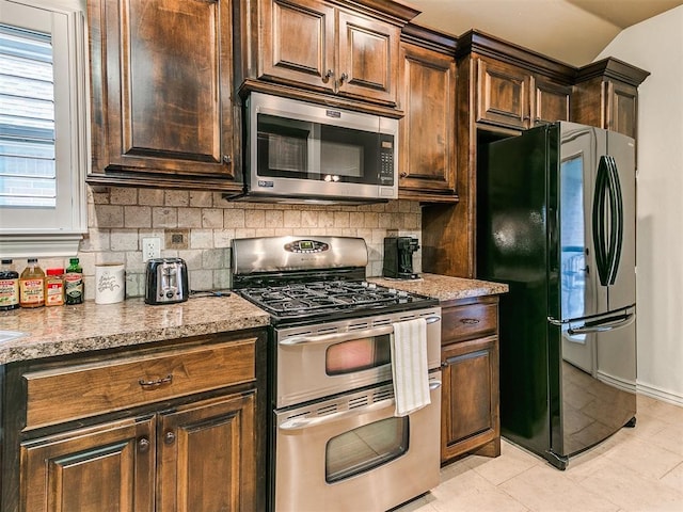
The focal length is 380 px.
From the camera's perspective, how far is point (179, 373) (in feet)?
4.25

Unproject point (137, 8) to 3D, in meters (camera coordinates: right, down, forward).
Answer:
(-0.82, -0.99, 1.51)

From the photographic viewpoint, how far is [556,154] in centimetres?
201

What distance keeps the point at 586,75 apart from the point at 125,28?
9.75 feet

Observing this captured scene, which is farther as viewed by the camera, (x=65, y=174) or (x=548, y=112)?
(x=548, y=112)

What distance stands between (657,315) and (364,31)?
119 inches

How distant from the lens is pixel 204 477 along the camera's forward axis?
53.1 inches

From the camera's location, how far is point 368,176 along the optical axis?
6.54ft

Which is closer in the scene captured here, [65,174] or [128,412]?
[128,412]

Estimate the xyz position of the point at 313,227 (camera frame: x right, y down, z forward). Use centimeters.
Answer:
(-17, -17, 231)

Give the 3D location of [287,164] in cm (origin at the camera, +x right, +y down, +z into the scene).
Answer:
(-25, -43, 177)

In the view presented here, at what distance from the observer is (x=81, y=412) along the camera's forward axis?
115cm

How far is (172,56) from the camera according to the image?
158cm

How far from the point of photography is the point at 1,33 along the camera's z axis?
1.55 metres

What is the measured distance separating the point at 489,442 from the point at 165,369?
5.92ft

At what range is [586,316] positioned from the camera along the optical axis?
2.11 meters

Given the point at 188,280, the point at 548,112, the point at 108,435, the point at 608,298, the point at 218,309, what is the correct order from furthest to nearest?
the point at 548,112 > the point at 608,298 > the point at 188,280 > the point at 218,309 > the point at 108,435

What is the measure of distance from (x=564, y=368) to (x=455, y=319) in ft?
2.21

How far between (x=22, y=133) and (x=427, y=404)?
2111 millimetres

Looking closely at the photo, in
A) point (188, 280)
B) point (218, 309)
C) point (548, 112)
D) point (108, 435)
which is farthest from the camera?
point (548, 112)

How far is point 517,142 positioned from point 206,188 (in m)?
1.77

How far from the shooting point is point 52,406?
43.7 inches

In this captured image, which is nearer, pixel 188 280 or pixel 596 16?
pixel 188 280
